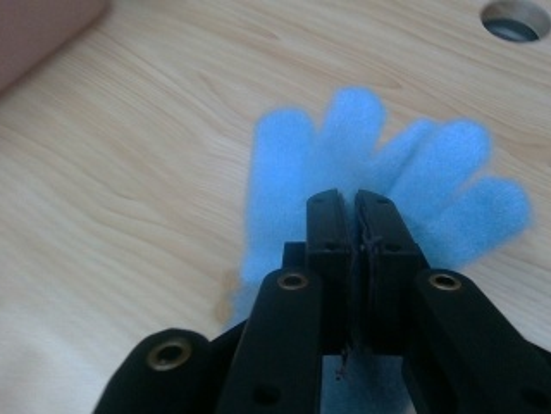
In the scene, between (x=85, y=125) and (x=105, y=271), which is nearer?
(x=105, y=271)

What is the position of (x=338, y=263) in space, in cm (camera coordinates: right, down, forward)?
(1.4, 1.2, 8.0)

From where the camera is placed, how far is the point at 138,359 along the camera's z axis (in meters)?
0.057

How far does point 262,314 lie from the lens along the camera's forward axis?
0.065 metres

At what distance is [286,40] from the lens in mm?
270

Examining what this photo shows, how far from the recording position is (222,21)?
286 mm

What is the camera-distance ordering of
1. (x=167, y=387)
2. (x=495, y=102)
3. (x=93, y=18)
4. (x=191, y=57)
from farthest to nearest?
(x=93, y=18) → (x=191, y=57) → (x=495, y=102) → (x=167, y=387)

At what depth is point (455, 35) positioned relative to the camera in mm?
255

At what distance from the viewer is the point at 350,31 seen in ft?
0.877

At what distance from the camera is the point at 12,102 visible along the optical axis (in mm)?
269

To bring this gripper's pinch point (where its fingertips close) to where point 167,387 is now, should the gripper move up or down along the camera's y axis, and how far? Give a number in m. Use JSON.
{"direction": "down", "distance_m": 0.018}

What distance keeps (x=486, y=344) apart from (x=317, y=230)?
1.74 inches

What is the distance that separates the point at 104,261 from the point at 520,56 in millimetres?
291

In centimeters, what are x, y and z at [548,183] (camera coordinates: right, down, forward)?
(15.2, -1.3, 19.4)

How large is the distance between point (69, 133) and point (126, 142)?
0.040m

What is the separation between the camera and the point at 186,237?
20.7cm

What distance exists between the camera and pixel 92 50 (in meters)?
0.286

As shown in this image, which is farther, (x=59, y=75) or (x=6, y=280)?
(x=59, y=75)

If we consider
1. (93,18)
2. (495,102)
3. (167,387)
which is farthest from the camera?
(93,18)

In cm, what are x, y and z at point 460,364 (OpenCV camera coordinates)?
(2.7, 2.3, 5.2)

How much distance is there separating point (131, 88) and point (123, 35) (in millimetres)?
58

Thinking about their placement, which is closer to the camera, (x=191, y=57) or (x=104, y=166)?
(x=104, y=166)

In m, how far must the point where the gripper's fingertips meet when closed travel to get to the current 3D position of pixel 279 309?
0.050

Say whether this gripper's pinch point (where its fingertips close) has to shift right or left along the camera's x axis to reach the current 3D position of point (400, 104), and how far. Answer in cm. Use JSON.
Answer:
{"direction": "right", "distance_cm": 6.1}

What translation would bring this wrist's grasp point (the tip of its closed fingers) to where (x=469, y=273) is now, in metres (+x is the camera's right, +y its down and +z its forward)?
(0.077, 0.027, 0.067)

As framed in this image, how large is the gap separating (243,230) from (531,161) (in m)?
0.168
